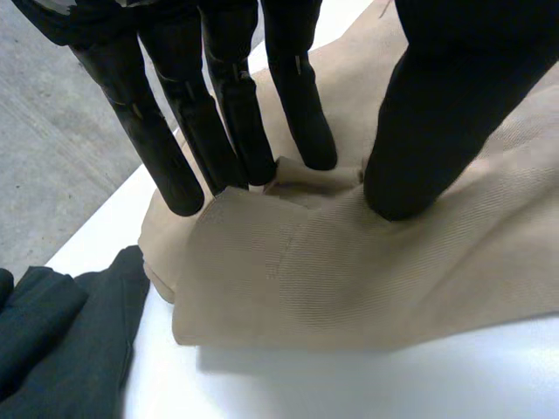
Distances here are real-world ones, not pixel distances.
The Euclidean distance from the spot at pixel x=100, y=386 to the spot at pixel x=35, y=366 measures 6.5 cm.
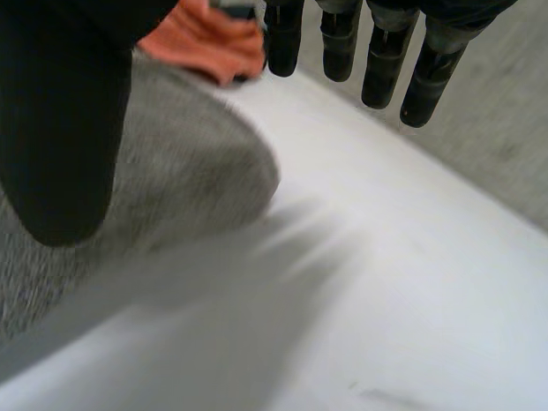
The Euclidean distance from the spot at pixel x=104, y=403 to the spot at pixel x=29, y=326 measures 4.5 cm.
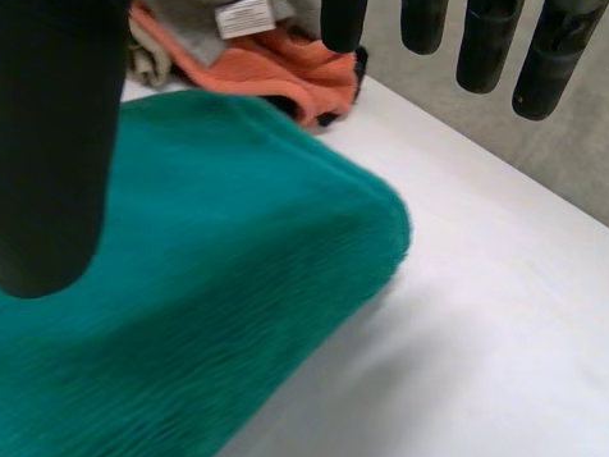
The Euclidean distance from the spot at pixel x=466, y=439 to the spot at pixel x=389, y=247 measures 9.5 cm.
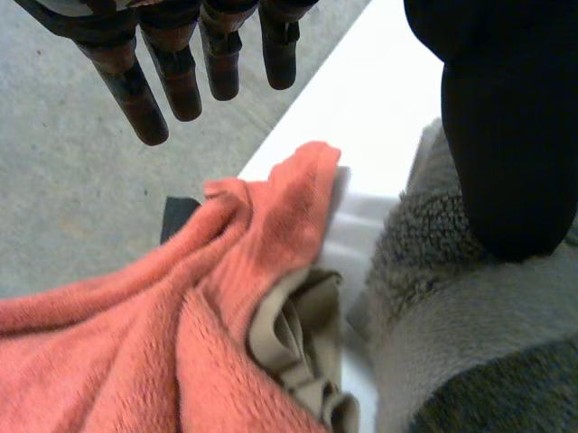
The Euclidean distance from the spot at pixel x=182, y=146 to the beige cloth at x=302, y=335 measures 46.0 cm.
